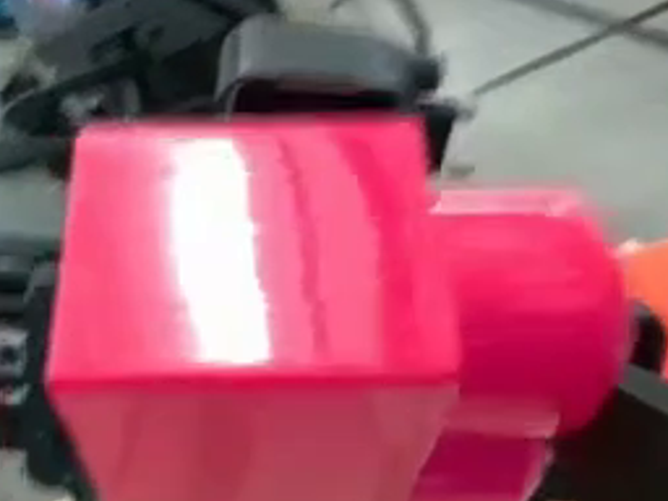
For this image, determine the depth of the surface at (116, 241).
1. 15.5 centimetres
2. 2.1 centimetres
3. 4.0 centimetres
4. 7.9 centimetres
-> 4.
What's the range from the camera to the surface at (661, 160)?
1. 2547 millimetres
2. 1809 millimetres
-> 1.
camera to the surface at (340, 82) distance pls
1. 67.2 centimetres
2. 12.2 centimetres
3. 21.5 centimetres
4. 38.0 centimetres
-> 3.
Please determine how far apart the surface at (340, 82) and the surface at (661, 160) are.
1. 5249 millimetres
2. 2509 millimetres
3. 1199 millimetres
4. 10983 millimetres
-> 2.
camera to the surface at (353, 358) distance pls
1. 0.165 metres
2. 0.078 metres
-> 2.
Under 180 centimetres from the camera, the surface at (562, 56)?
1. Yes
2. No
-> 2.
